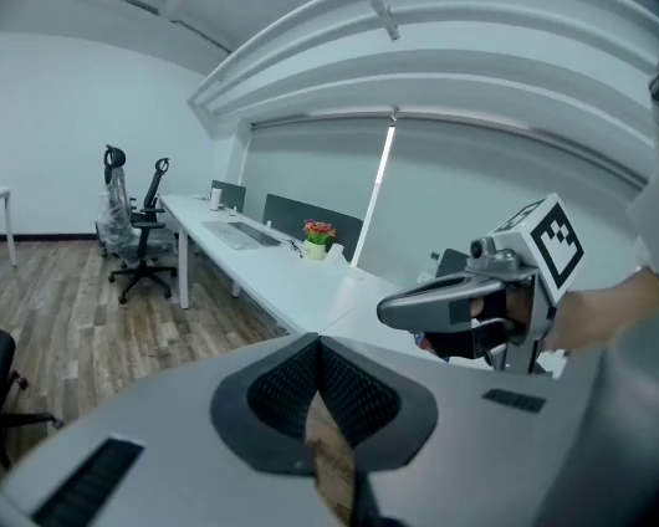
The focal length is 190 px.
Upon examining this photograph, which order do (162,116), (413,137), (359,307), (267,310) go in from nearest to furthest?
(267,310) < (359,307) < (413,137) < (162,116)

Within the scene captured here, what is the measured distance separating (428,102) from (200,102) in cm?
277.5

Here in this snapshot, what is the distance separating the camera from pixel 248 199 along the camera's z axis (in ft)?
6.586

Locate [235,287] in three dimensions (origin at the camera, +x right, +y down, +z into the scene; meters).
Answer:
(-0.882, 0.242, 1.657)

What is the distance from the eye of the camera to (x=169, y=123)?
157.3 cm

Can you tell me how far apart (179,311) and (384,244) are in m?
1.613

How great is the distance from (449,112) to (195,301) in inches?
91.56

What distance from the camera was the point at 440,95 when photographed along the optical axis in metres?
0.726

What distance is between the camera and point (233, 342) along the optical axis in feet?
3.884

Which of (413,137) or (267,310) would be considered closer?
(267,310)

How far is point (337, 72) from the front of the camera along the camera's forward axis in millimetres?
938

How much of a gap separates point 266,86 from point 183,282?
190.1 centimetres

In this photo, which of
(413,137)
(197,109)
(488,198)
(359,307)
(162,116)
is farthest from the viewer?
(197,109)

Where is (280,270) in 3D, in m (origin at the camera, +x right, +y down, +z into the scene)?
(-0.191, 0.028, 0.717)

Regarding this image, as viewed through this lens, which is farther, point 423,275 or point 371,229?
point 371,229

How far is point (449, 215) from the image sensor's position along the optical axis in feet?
3.118

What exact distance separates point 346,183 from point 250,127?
1643mm

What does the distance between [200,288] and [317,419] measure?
1.492 m

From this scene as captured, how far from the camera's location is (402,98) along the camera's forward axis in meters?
0.875

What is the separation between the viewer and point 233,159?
6.223ft

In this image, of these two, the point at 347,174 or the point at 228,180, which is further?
the point at 228,180

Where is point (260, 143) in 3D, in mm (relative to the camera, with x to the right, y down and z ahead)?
(-787, -1377, 1820)

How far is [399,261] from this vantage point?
115.0cm
